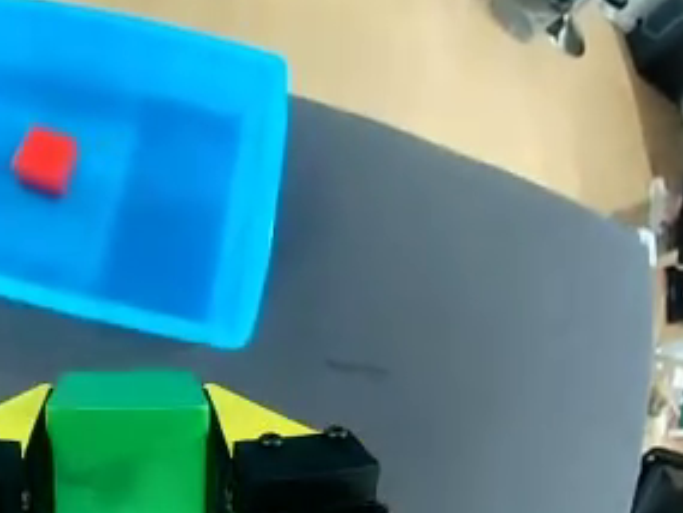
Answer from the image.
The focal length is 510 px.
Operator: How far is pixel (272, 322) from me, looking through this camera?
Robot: approx. 31.6 cm
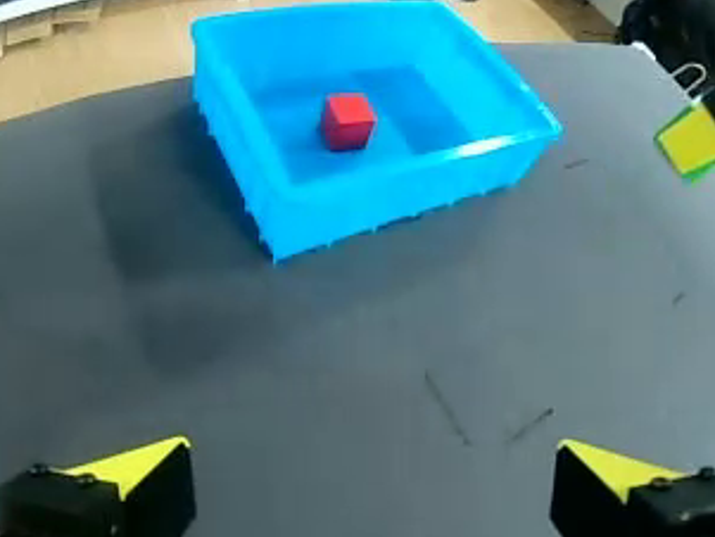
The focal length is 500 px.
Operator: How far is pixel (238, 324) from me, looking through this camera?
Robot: approx. 27.6 cm
